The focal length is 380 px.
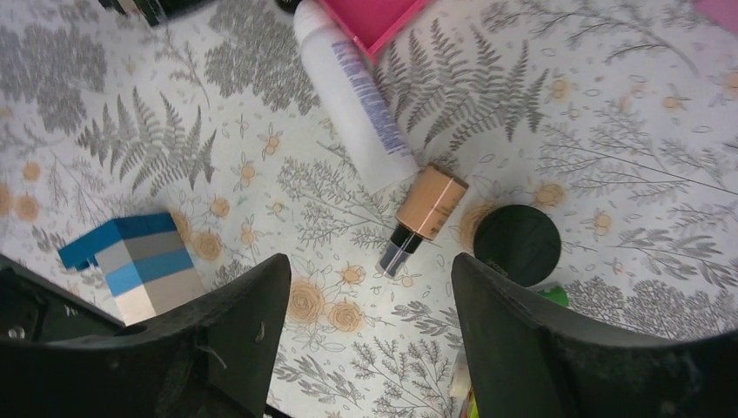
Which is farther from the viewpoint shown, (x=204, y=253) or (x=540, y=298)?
(x=204, y=253)

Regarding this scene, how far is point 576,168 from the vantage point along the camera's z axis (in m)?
0.289

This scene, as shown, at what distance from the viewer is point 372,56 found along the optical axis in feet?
0.936

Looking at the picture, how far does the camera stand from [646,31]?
0.273m

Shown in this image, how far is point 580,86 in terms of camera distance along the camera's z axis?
28.4 cm

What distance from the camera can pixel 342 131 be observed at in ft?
0.955

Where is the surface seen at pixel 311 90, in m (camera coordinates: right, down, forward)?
(-0.052, -0.107, 0.325)

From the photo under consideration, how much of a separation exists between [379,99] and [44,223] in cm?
37.9

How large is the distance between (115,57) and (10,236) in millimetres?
229

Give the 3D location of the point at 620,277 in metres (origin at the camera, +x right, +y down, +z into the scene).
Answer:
(0.192, 0.050, 0.289)

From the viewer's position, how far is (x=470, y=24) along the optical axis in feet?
0.972

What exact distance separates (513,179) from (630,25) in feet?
0.456

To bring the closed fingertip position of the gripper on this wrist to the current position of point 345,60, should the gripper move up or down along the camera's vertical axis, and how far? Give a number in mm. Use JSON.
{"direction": "up", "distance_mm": 131}

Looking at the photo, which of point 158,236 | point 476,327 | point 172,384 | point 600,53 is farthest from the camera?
point 158,236

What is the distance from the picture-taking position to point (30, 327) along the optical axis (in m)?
0.394

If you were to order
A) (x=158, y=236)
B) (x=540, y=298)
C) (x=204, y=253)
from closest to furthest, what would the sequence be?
(x=540, y=298) → (x=158, y=236) → (x=204, y=253)

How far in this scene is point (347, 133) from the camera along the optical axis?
0.288 m

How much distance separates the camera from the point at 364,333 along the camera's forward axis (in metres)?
0.333

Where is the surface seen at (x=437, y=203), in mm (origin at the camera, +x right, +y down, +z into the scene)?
(47, -7, 277)

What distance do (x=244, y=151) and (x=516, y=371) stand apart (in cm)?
31.2

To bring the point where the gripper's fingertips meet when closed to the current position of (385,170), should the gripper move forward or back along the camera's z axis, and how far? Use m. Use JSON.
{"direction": "forward", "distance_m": 0.127}

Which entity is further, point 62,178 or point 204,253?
point 62,178

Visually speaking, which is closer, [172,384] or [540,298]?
[172,384]

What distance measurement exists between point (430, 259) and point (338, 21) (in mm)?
202

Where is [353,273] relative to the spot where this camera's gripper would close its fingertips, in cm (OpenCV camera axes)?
(-1.6, 3.4, 18.1)

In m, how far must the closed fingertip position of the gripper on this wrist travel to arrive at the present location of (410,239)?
0.144

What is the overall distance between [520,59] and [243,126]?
241 millimetres
